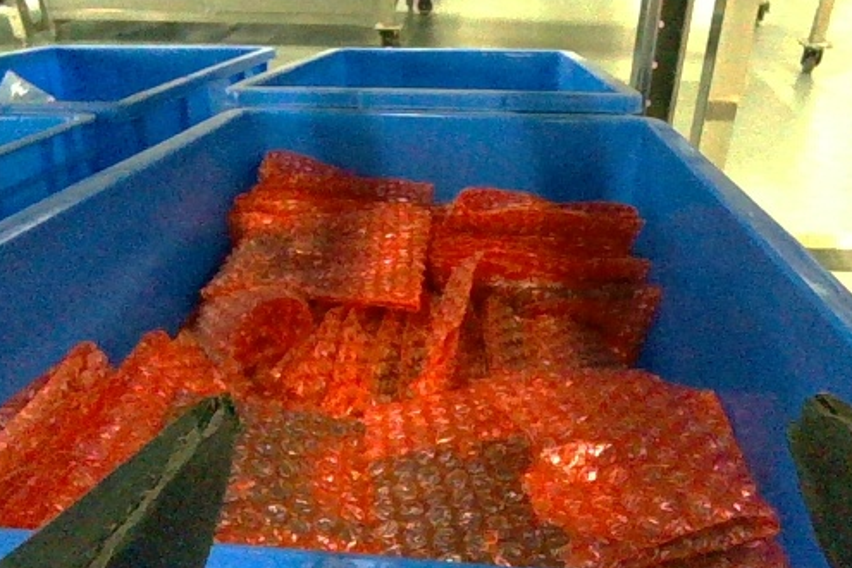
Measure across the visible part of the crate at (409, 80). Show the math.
Real span ~ 35.3 cm
Edges: (252, 78), (622, 83)
Span in pixels = sqrt((622 - 252)**2 + (83 - 78)**2) = 370 px
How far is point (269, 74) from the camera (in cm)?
69.6
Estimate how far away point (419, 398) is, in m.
0.318
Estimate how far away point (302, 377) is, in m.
0.334
